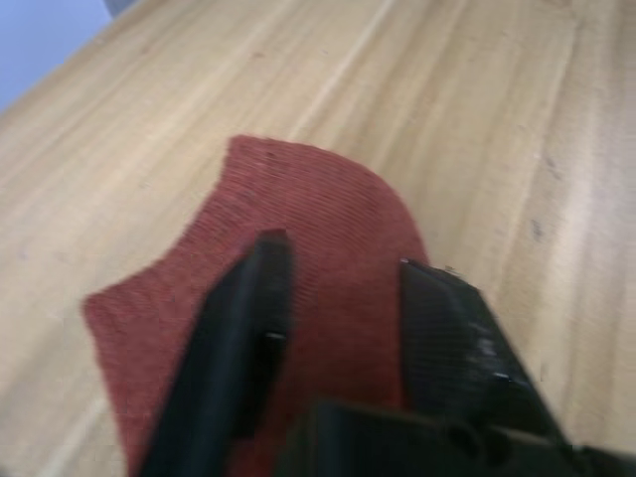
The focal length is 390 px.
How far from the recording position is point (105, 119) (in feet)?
0.605

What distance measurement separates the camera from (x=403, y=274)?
9.4cm

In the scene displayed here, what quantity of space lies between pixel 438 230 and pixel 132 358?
0.353ft

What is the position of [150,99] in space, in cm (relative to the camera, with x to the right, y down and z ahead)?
(-8.2, -6.7, 18.9)

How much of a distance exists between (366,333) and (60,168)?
0.157 m

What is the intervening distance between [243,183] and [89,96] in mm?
125

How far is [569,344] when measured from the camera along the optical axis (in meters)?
0.125

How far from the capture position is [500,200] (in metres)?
0.150

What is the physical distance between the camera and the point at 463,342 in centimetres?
7.1

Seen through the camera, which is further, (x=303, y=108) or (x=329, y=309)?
(x=303, y=108)

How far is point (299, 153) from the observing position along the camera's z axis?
0.129 m

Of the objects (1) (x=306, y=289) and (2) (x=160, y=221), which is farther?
(2) (x=160, y=221)

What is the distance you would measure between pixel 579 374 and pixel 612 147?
3.86 inches

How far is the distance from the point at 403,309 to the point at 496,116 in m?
0.122

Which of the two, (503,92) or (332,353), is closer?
(332,353)

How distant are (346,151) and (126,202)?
94 millimetres

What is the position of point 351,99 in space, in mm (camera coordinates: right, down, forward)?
(15, -63, 180)

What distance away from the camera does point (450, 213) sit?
0.148 metres

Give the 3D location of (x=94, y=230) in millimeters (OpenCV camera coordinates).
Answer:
(-90, -3, 156)

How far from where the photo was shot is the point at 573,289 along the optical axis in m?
0.133

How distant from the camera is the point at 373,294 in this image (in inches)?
4.11
